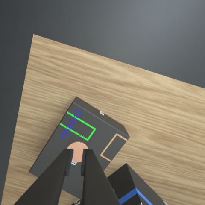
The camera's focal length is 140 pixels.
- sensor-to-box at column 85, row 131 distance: 13 centimetres
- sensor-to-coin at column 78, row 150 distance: 13 centimetres
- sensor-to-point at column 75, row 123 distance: 13 centimetres
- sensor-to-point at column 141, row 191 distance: 15 centimetres
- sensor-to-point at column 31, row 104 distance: 15 centimetres
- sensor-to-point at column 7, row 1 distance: 13 centimetres
